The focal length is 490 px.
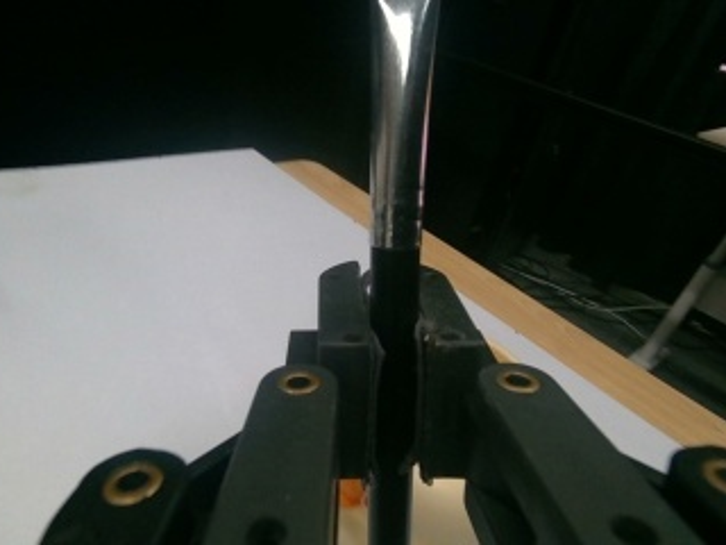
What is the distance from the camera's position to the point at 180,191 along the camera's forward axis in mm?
490

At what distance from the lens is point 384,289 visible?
83 millimetres

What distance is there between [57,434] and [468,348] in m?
0.249

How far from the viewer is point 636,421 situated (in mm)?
359

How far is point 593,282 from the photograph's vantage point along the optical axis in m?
2.115

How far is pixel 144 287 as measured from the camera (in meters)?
0.355

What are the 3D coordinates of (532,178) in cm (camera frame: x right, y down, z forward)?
(52.7, -29.5, 157.2)

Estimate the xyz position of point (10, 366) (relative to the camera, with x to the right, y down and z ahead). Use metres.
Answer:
(-0.201, 0.054, 0.268)

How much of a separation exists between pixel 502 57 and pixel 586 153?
0.665 m

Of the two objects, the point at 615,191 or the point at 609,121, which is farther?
the point at 615,191

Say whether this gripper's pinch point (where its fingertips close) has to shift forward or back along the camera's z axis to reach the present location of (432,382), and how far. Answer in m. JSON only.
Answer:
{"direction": "back", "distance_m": 0.035}

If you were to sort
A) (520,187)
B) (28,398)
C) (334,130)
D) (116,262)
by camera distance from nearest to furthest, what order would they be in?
(28,398) → (116,262) → (334,130) → (520,187)

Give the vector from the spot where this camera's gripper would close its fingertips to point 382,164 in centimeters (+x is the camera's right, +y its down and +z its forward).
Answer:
(0.0, -2.3, -3.5)

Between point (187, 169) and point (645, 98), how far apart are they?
72.17 inches

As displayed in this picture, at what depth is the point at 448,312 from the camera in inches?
3.44

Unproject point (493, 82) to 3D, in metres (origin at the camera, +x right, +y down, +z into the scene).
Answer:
(0.307, -0.448, 1.180)

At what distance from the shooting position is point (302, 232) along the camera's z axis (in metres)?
0.478

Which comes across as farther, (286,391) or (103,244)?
(103,244)

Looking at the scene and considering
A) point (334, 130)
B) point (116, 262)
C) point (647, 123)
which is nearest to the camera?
point (116, 262)

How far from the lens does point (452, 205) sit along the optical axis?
1.679 metres

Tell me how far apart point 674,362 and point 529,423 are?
6.675 ft

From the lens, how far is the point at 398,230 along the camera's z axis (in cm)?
8.0

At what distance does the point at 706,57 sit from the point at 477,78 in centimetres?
97.2

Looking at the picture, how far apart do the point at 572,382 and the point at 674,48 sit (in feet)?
5.911

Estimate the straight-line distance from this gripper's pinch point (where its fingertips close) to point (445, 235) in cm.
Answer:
165.4

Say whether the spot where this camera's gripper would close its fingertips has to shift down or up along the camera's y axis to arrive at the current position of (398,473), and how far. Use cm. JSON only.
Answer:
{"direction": "down", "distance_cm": 2.8}

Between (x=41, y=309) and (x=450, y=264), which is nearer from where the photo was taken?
(x=41, y=309)
